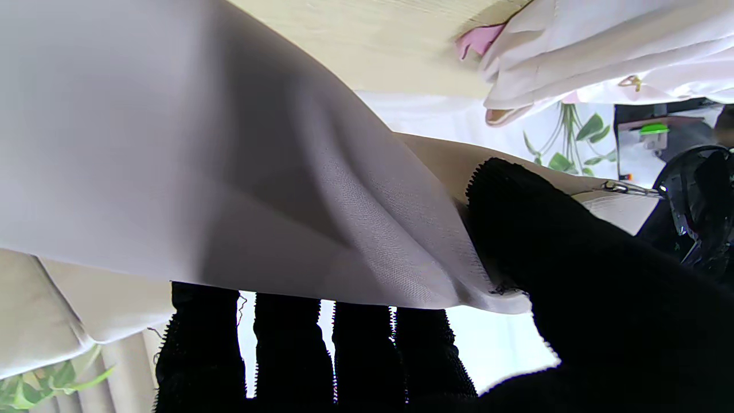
Which has the larger distance to the camera, the spot at pixel (664, 110) or the spot at pixel (19, 397)? spot at pixel (664, 110)
In three-dimensional space, how far apart are the spot at pixel (19, 397) and the spot at pixel (419, 38), in centimeters? Just the number. 58.0
What's the distance from my viewpoint to the spot at pixel (476, 82), in centimeters? Just the number. 56.6
how far the spot at pixel (476, 82) from the spot at pixel (664, 110)
(in centimeters) Just the number. 254.6
Compute the depth of the spot at pixel (419, 38) in camera coordinates. (in centimeters) Just the number. 36.0
From where this photo was taken, how far away is the spot at pixel (666, 23), in centimeters? Just the number. 24.5
How far does the spot at pixel (78, 327) lie from the point of view of this shot, in centimeters? Just the number. 34.8
